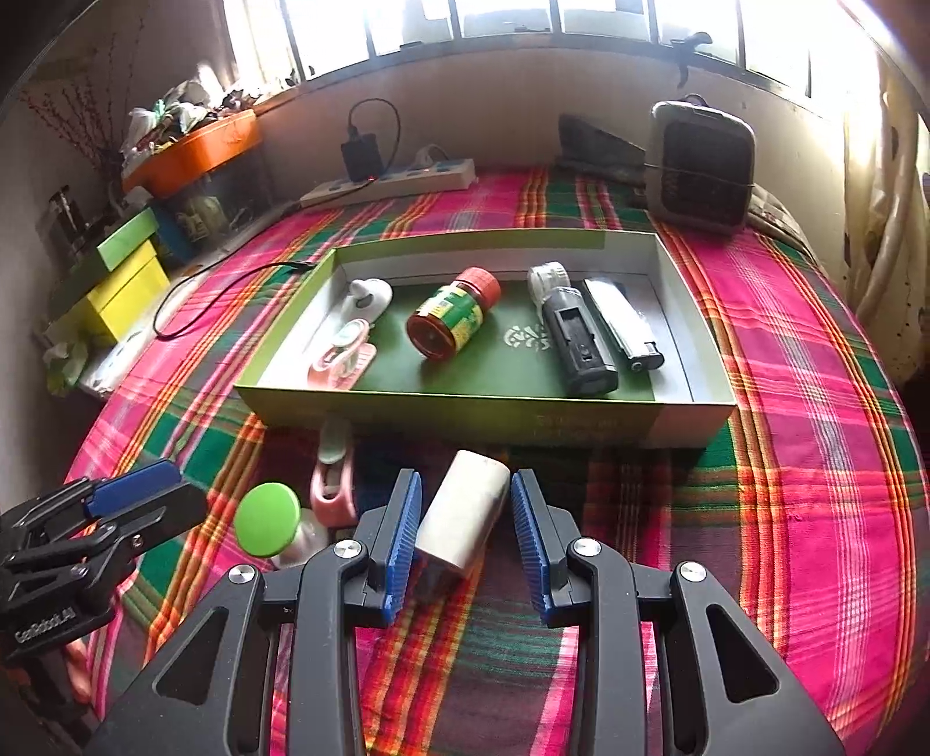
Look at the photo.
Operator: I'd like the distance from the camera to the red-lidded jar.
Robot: 179 mm
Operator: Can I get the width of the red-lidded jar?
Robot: 30 mm
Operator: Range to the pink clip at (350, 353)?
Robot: 186 mm
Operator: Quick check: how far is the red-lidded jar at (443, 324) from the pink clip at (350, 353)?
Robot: 53 mm
